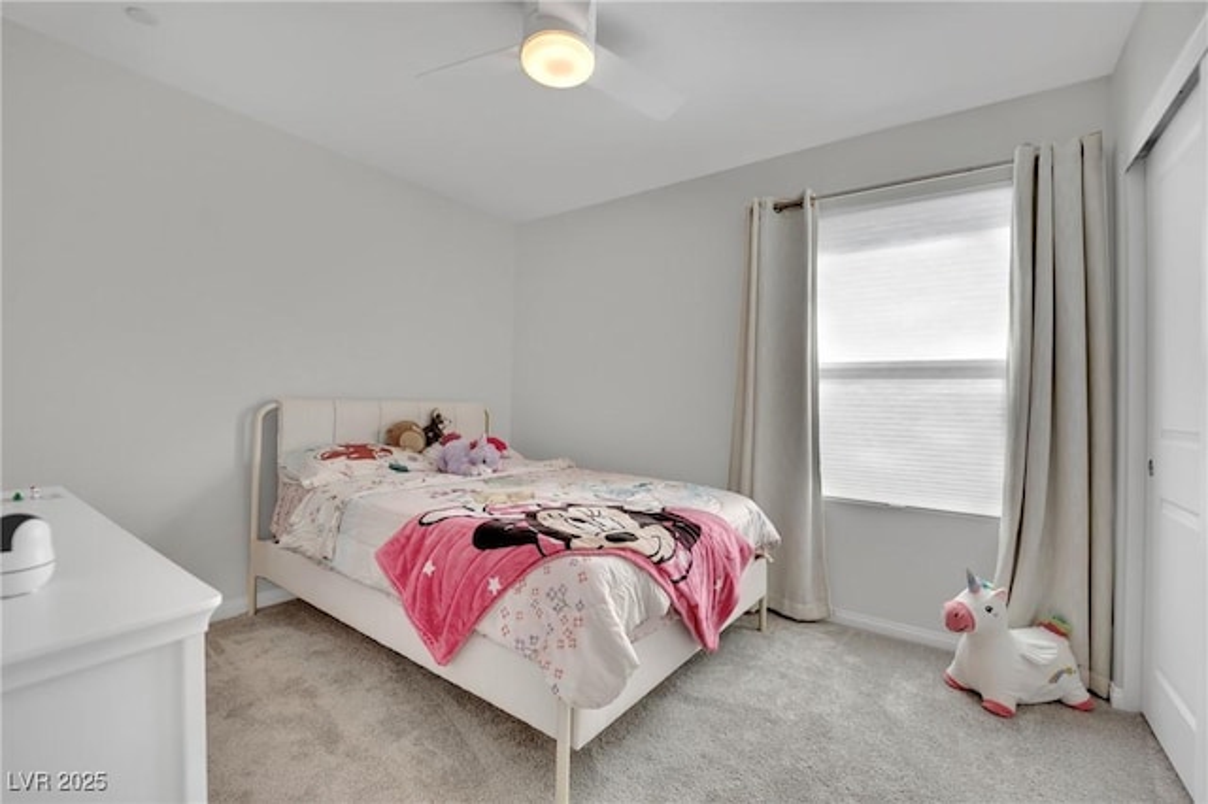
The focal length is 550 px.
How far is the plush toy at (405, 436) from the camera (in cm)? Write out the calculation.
Edges: (383, 438), (426, 438)
Actual size ≈ 25.5 cm
Size in pixels = 426 − 383 = 43 px
Distance = focal length × actual size / size in pixels = 550 × 25.5 / 43 = 326.2 cm
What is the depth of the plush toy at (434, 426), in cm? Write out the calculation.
Edges: (434, 409), (434, 445)
Actual size ≈ 22.7 cm
Size in pixels = 445 − 409 = 36 px
Distance = focal length × actual size / size in pixels = 550 × 22.7 / 36 = 346.8 cm
